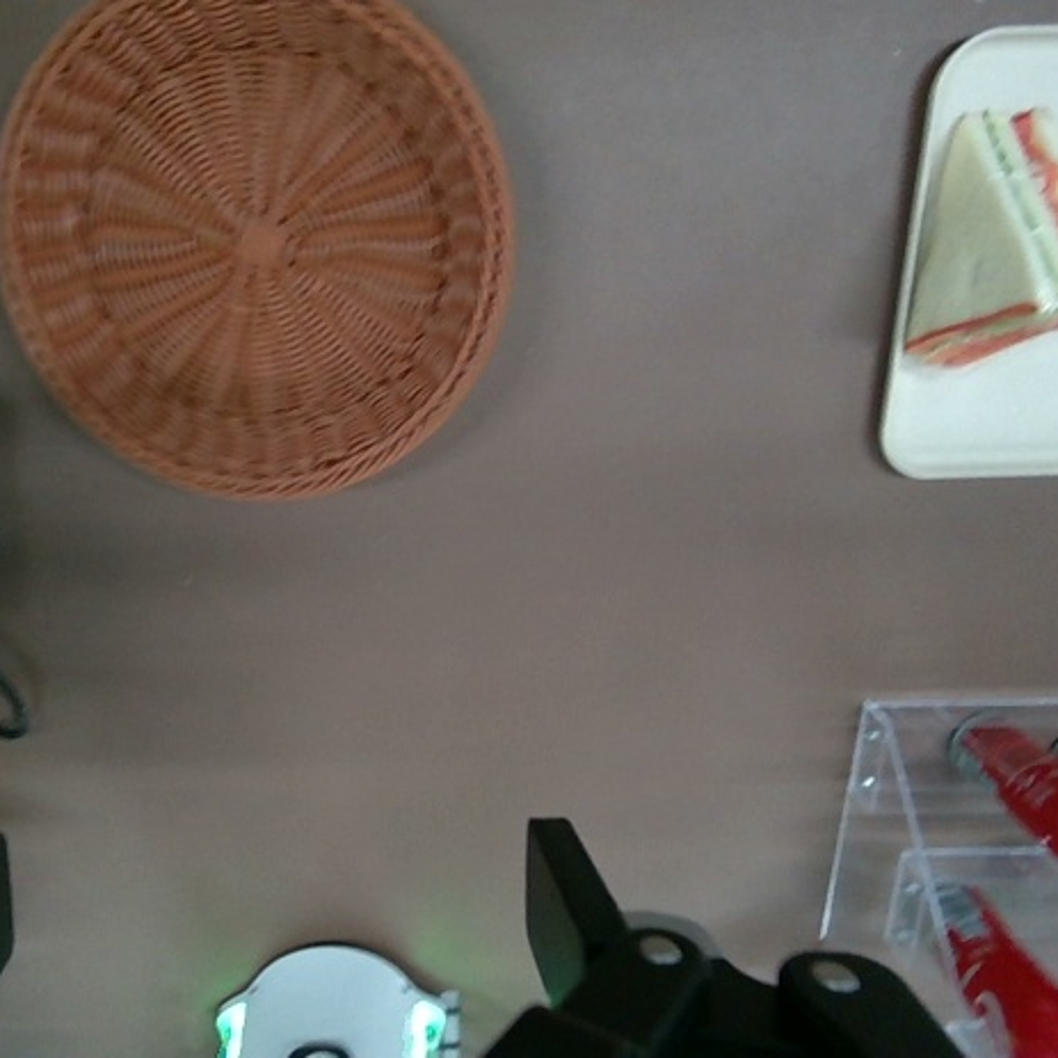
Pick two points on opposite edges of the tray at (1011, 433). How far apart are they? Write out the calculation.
Real size ≈ 27.3 cm
Edge pixels: (1002, 28), (1002, 476)
Apparent size = 476 − 28 = 448 px
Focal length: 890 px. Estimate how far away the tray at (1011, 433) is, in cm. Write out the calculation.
Depth = focal length × real size ÷ apparent size = 890 × 27.3 ÷ 448 = 54.2 cm
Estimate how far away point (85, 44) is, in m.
0.47
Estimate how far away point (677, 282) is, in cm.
55.5
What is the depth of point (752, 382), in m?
0.57
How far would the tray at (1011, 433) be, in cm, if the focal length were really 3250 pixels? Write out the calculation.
Depth = focal length × real size ÷ apparent size = 3250 × 27.3 ÷ 448 = 198.0 cm
